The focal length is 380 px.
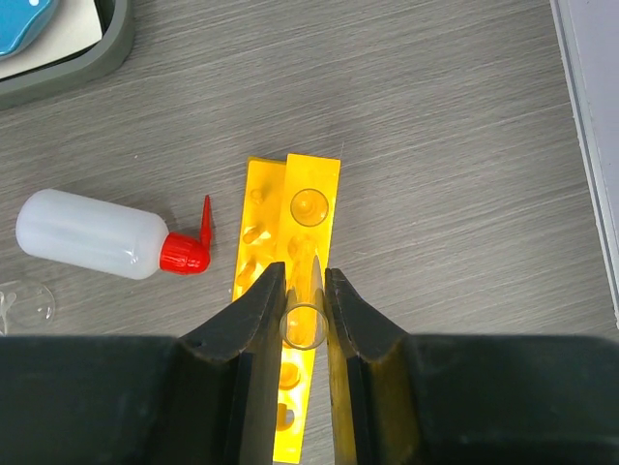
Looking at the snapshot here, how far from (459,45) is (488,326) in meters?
0.28

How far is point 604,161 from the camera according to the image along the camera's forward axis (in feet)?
1.25

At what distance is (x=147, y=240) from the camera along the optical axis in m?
0.31

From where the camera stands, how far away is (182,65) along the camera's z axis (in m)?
0.35

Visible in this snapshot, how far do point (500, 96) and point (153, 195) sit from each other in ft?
1.14

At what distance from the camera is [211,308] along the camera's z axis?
14.30 inches

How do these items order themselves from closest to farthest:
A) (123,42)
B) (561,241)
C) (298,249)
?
(298,249)
(123,42)
(561,241)

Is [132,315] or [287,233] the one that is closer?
[287,233]

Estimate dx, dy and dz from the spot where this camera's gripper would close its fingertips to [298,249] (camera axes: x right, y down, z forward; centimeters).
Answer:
(-0.6, -0.6, 11.3)

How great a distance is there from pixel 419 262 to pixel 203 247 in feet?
0.67

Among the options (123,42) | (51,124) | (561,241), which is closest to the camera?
(123,42)

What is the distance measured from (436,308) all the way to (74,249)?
0.33 m

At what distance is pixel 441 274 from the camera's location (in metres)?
0.37

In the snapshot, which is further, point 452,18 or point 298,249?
point 452,18

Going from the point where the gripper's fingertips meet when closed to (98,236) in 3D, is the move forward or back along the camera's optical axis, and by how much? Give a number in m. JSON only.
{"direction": "forward", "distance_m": 0.152}

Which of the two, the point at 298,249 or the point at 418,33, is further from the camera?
the point at 418,33

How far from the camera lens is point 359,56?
35.8cm

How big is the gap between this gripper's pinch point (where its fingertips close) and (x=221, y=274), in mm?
229

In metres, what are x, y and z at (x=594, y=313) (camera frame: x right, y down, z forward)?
(0.292, 0.084, 0.386)

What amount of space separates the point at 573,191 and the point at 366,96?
9.03 inches

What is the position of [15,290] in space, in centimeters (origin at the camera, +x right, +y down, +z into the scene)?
(-27.7, 5.4, 35.2)

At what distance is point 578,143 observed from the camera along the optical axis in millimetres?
375

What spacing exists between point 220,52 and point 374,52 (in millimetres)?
146

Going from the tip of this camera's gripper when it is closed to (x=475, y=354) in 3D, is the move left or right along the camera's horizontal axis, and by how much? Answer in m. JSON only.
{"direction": "right", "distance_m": 0.017}

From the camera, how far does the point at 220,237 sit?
14.17 inches

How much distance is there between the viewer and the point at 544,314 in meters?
0.38

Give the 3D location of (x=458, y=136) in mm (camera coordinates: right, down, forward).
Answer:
(144, -93, 367)
